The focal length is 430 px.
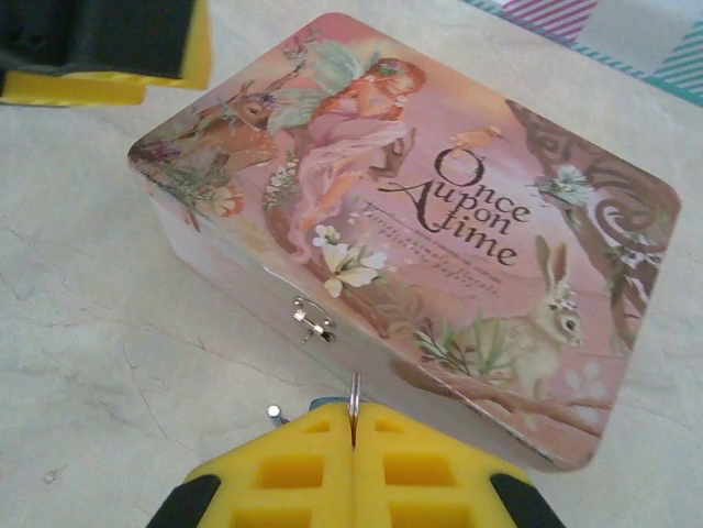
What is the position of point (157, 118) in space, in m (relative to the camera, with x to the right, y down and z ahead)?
(-0.147, -0.115, 0.334)

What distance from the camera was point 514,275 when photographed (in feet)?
0.648

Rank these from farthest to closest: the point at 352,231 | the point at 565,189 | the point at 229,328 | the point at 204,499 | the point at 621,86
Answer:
the point at 621,86
the point at 229,328
the point at 565,189
the point at 352,231
the point at 204,499

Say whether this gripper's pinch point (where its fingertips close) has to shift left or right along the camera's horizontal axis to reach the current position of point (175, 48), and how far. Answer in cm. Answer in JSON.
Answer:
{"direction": "left", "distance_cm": 6.2}

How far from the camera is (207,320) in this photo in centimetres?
26.0

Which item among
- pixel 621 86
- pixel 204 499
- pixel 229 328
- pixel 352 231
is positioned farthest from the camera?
pixel 621 86

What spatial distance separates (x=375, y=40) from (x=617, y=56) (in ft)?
1.106

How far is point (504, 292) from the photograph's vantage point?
193 millimetres

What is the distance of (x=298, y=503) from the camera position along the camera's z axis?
5.9 centimetres

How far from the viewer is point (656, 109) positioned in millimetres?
408

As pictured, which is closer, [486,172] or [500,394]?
[500,394]

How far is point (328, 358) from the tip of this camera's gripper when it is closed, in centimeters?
13.9

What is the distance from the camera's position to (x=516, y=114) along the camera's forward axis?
252mm

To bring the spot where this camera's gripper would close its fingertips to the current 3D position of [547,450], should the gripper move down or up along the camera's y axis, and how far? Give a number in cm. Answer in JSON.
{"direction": "down", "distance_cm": 3.4}

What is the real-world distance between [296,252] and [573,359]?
12.7 cm

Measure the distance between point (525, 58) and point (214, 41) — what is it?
0.982ft

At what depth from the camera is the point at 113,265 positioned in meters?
0.270

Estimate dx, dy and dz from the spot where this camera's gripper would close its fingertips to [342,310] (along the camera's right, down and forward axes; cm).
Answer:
(-0.3, -1.6, 8.7)

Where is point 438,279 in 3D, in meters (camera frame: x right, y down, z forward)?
(0.041, 0.006, 0.192)

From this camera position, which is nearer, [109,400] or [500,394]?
[500,394]

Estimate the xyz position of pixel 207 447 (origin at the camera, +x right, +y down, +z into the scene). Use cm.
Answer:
(-7.3, 9.5, 22.6)

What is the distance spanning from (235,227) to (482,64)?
0.334 m

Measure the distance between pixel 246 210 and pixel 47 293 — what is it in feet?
0.497

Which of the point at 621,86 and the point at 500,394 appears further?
the point at 621,86

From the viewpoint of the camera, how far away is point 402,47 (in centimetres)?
27.1

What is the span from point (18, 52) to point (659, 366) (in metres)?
0.359

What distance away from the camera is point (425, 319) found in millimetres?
182
